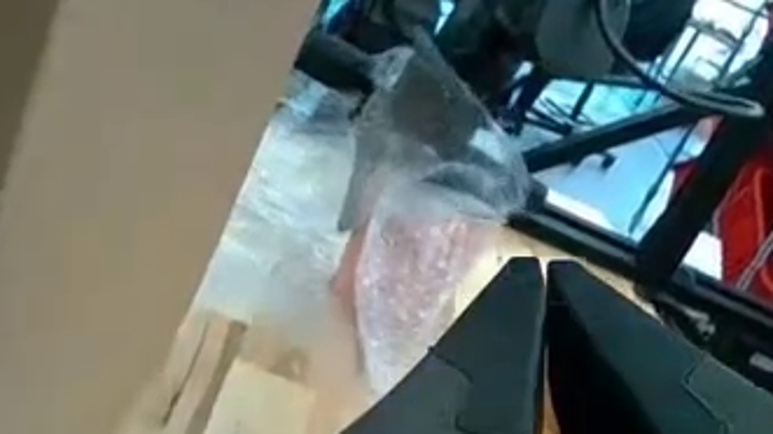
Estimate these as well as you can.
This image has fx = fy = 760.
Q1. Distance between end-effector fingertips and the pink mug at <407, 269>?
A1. 15.6 inches.

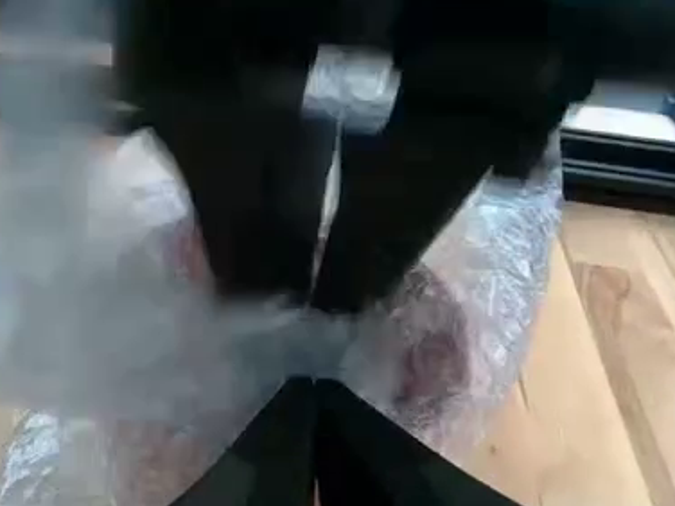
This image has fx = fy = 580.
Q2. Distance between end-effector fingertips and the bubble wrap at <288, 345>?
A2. 0.7 inches.

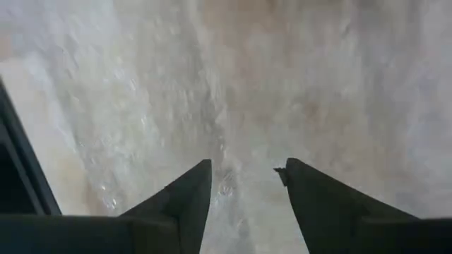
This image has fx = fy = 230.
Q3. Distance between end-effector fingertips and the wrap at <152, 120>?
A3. 3.2 inches.

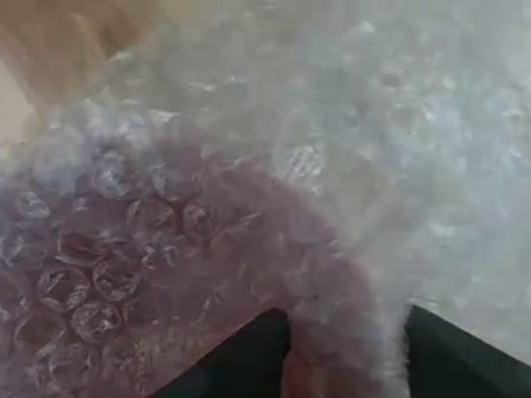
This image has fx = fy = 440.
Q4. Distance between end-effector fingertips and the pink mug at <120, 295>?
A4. 2.3 inches.

